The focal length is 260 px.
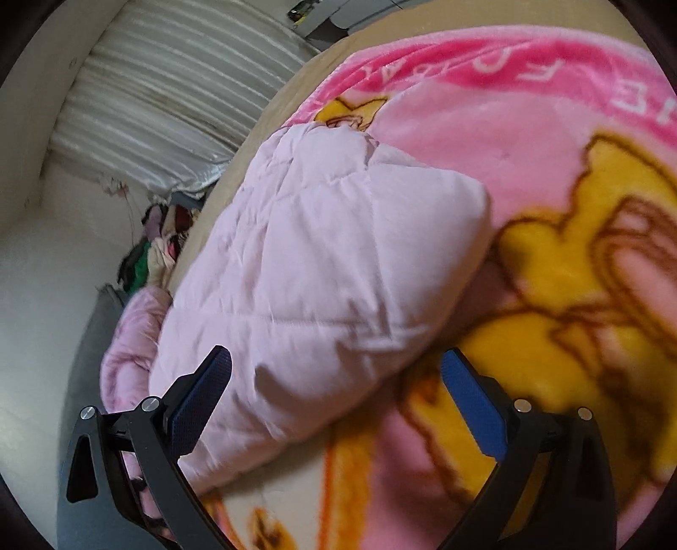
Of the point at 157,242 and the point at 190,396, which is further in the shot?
the point at 157,242

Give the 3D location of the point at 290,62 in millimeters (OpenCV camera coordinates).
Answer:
(-446, -2084, 1838)

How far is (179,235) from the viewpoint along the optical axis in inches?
71.23

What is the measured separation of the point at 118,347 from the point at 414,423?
111.5cm

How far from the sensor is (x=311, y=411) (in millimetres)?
118

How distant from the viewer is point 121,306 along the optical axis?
4.813ft

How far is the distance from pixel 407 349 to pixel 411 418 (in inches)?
1.80

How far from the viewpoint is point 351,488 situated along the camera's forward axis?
123 mm

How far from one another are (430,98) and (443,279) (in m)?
0.18

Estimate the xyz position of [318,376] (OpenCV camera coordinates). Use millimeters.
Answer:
(-8, 43, 108)

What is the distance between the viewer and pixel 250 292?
143 millimetres

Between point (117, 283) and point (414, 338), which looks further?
point (117, 283)

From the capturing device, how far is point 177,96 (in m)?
1.60

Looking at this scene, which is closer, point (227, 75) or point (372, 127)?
point (372, 127)

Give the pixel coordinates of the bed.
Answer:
[271,114]

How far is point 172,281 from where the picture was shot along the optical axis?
145.6cm

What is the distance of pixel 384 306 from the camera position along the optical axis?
0.10 metres

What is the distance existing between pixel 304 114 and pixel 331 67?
0.29 meters
